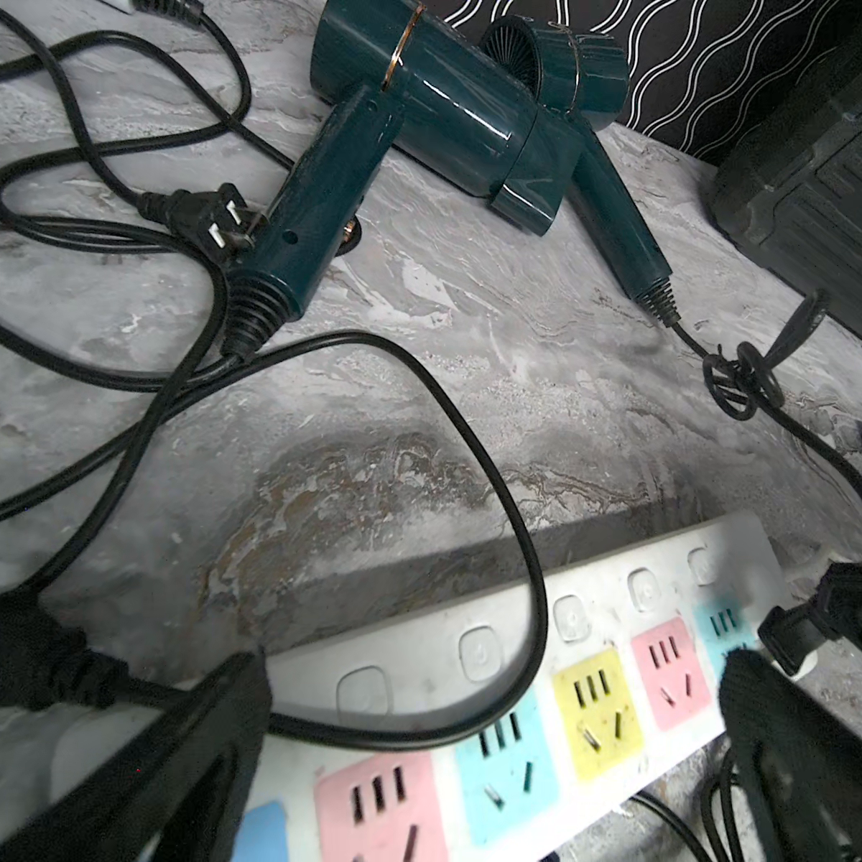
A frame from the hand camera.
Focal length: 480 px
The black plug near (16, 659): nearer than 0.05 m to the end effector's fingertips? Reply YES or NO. NO
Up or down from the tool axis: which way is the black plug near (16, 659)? down
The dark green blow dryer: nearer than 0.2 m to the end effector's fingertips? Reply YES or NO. NO
